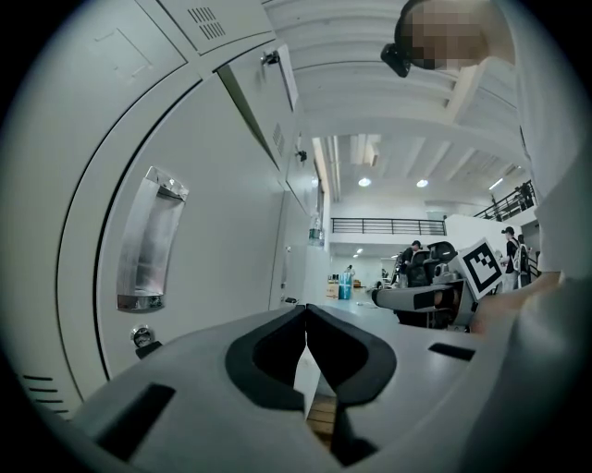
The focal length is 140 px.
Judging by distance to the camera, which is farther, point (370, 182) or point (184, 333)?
point (370, 182)

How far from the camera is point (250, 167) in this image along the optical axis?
21.2 cm

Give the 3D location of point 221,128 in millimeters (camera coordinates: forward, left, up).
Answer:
(139, 100, 139)

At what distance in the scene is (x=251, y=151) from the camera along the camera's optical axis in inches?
8.28

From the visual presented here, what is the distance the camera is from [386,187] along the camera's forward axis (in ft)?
18.25

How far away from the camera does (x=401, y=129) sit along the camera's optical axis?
43.54 inches

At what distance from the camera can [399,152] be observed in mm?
3750

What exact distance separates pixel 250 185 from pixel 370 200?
6.79 metres

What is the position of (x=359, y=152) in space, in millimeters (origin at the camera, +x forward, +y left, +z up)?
(4216, -2067, 2921)

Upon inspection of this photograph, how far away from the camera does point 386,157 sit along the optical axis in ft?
13.42

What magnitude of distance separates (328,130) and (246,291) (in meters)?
1.77

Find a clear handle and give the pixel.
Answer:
(149, 241)

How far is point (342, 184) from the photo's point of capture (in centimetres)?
592.5

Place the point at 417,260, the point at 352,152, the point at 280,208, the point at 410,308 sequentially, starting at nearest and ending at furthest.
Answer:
the point at 410,308, the point at 280,208, the point at 417,260, the point at 352,152

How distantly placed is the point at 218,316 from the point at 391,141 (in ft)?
17.91

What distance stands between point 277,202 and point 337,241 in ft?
18.99

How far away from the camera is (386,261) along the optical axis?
16.476 feet

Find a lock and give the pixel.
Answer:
(141,337)

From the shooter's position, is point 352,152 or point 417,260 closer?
point 417,260
